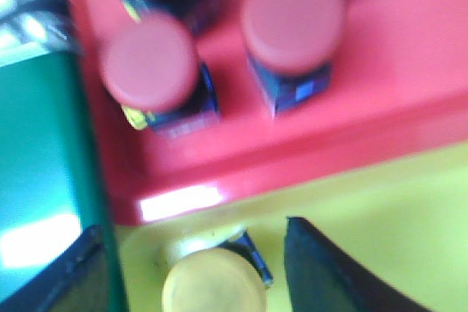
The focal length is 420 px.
In the image, the sideways direction away from the yellow tray at (396, 213) for the gripper is left.
Direction to move the gripper sideways, toward the red tray at (394, 101): right.
If the yellow button were picked up and set down at the red tray at (394, 101), it would have traveled across the image to the right.
Distance to the camera of the red tray at (394, 101), compared with the yellow button: farther.
Sliding the red tray at (394, 101) over to the yellow tray at (396, 213) would move it in the image in this vertical direction: down.
